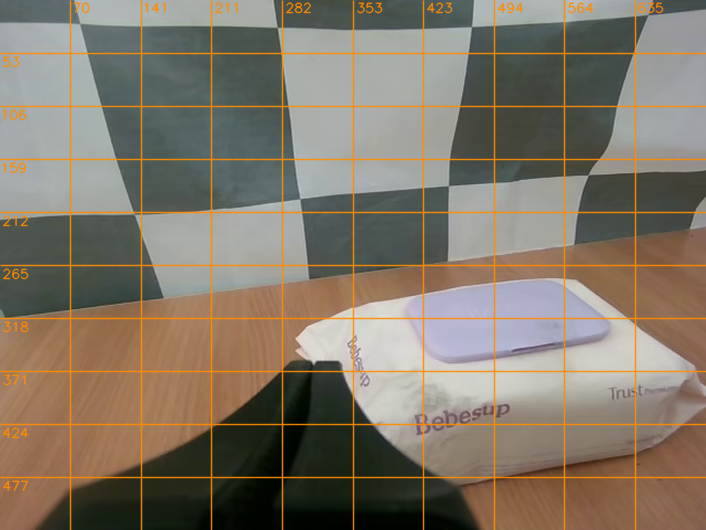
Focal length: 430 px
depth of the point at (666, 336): 35.2 cm
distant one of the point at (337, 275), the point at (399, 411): The point at (337, 275)
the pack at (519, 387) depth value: 21.7 cm
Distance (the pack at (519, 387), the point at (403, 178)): 26.6 cm
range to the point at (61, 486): 25.7 cm
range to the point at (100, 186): 38.5 cm
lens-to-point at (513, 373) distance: 22.2 cm
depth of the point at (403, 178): 43.4 cm
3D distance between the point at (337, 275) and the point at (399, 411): 26.2 cm
